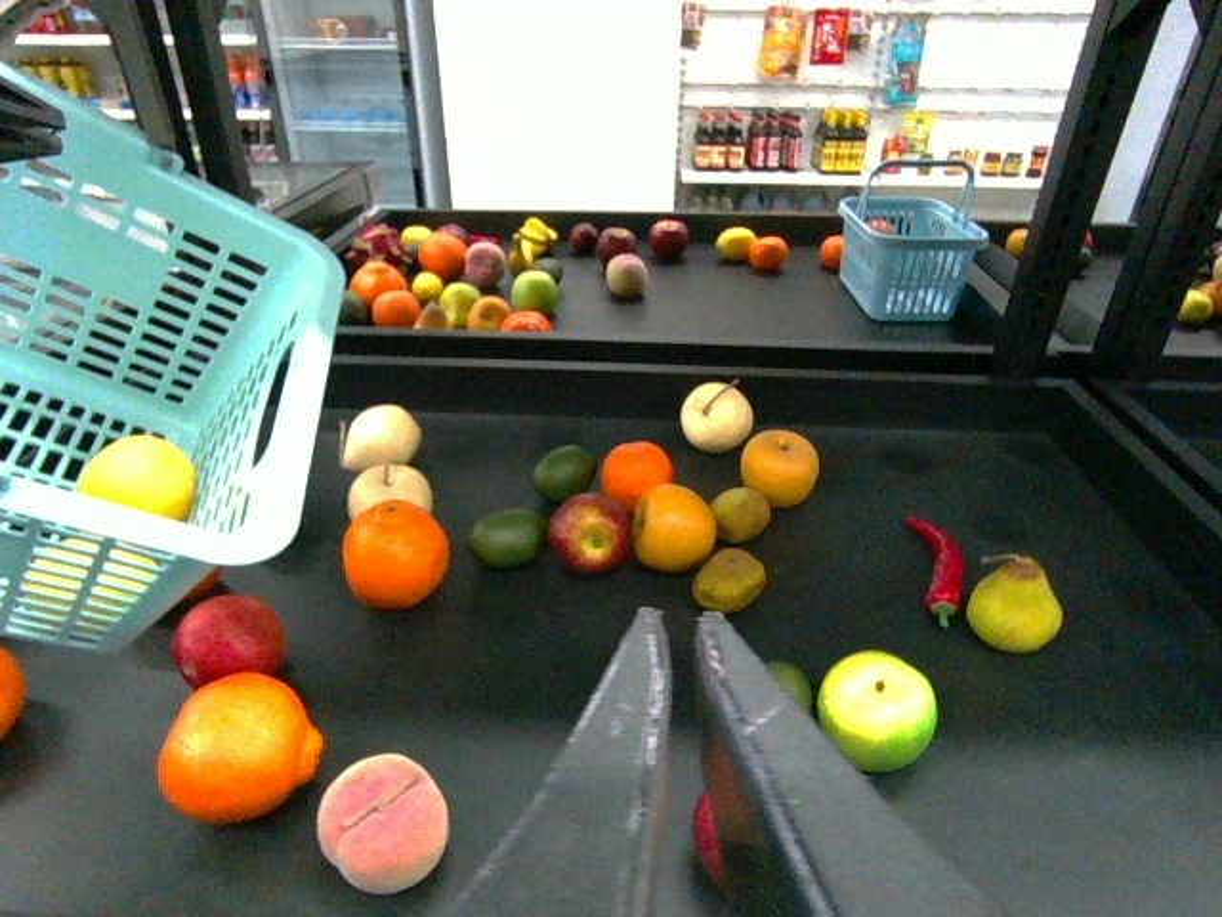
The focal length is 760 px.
Distance to the camera of the blue basket near [905, 276], compared with the red chilli: farther.
In distance from the camera, the blue basket near [905, 276] compared with the green apple near [875, 705] is farther.
Left/right direction to push the red apple near [592, 524] to the red chilli: right.
